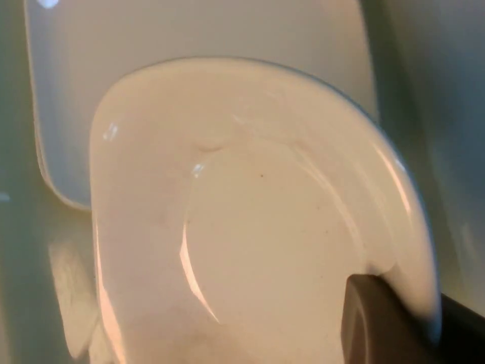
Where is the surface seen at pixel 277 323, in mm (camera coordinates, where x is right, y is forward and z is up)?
(11, 142, -44)

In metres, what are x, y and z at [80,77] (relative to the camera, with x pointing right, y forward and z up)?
(-0.116, 0.322, 0.074)

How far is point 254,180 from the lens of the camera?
13.6cm

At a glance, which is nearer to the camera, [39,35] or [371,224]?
[371,224]

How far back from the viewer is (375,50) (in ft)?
1.051

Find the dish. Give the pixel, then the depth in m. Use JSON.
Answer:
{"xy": [255, 212], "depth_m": 0.139}

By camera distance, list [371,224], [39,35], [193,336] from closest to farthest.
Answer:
1. [371,224]
2. [193,336]
3. [39,35]

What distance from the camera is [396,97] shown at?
12.87 inches

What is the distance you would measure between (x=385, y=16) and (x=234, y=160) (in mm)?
243

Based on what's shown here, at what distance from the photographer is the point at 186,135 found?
13.7 centimetres

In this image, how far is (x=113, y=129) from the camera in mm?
139

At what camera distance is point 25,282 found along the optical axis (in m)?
0.329

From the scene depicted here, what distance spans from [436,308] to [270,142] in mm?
58

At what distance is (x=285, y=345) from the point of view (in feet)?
0.467

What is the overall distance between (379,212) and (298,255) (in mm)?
34

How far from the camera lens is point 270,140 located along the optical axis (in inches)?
4.97

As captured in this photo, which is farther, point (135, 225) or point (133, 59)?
point (133, 59)

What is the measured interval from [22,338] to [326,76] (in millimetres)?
286
